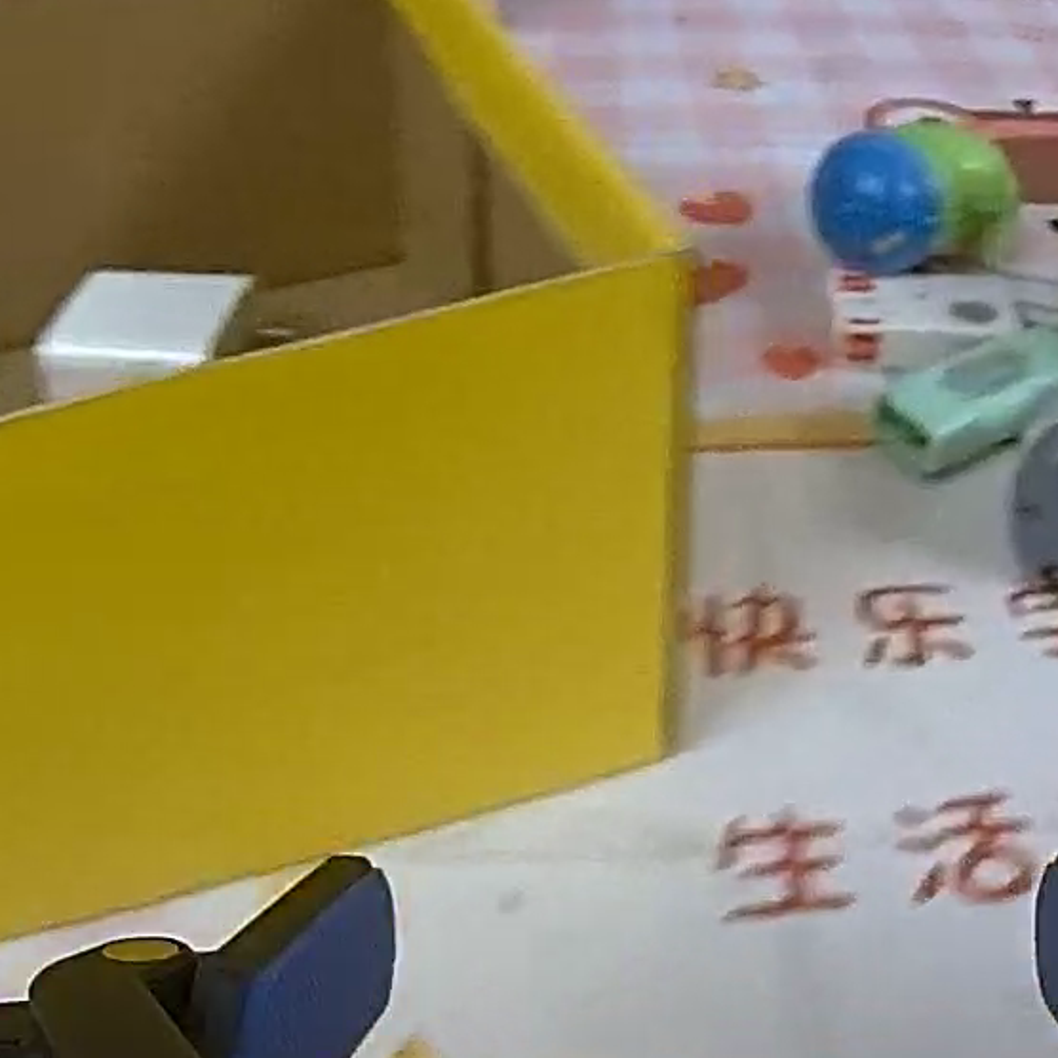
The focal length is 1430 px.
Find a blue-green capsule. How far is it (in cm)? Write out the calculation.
Pixel: (904, 187)
Opposite edges: (905, 122), (923, 269)
Size in the image = √((923 − 905)² + (269 − 122)²) = 148 px
Actual size ≈ 4.2 cm
Distance from the camera = focal length × actual size / size in the image = 1430 × 4.2 / 148 = 40.6 cm
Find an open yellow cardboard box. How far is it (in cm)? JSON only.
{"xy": [10, 596], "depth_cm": 19.1}
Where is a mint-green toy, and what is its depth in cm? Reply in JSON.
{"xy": [980, 396], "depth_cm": 35.4}
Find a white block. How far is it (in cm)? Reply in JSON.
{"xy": [143, 324], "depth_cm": 34.4}
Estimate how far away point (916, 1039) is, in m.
0.240
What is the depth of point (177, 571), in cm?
20.2
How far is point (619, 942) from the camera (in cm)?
25.2
